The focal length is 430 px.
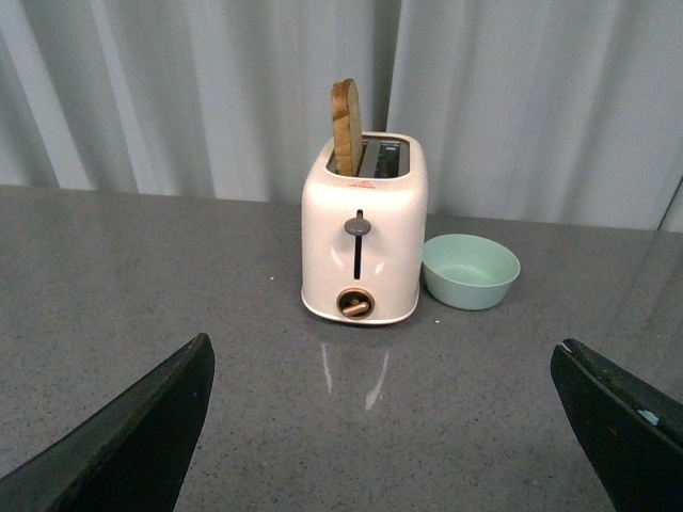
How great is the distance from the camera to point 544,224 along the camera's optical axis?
71.9 cm

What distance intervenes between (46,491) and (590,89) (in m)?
0.72

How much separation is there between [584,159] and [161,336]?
65.0cm

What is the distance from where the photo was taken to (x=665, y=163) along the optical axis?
2.091 feet

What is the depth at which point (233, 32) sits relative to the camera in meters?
0.61

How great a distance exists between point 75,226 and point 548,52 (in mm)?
764

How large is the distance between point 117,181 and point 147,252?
263 mm

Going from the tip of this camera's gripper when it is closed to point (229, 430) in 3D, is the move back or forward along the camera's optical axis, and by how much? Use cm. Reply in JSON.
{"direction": "forward", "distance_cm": 26.0}

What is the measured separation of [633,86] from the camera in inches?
23.23

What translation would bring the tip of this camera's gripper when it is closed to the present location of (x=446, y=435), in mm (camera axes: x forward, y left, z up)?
(258, -81, -126)

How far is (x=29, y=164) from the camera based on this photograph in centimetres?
80.0

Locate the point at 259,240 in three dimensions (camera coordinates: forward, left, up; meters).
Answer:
(0.654, 0.125, 0.033)

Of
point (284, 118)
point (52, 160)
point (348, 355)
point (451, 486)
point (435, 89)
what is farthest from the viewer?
point (52, 160)

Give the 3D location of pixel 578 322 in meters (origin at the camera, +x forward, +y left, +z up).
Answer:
(0.492, -0.276, -0.070)

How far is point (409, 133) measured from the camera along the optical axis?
2.171ft

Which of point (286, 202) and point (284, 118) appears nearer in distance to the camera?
point (284, 118)

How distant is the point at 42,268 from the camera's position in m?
0.58

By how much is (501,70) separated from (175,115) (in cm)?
51.7

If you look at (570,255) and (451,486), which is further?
(570,255)

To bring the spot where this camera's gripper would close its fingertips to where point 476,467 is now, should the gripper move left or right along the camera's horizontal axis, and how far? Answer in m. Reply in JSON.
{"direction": "right", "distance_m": 0.098}

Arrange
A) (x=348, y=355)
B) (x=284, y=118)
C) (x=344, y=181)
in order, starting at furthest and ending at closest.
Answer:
(x=284, y=118) > (x=348, y=355) > (x=344, y=181)

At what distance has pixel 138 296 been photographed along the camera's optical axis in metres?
0.53

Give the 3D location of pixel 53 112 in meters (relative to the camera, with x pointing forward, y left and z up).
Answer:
(0.714, 0.486, 0.253)

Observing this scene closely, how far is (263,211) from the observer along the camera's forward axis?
0.75 meters

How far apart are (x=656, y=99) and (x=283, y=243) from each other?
57.0 centimetres

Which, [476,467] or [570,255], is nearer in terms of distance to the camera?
[476,467]

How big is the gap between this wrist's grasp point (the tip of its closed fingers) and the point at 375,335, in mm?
373
